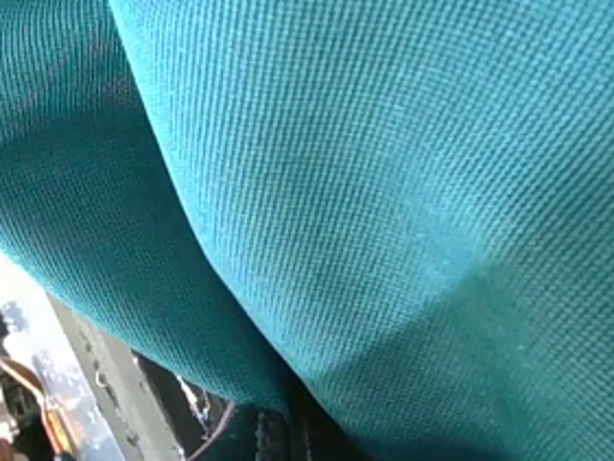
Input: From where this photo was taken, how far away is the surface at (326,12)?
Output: 80 millimetres
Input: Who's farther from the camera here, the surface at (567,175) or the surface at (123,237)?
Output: the surface at (123,237)
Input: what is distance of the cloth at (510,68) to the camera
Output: 73 millimetres
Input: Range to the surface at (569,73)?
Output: 69 millimetres
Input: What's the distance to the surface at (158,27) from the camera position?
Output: 88 millimetres
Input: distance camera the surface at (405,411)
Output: 99 millimetres
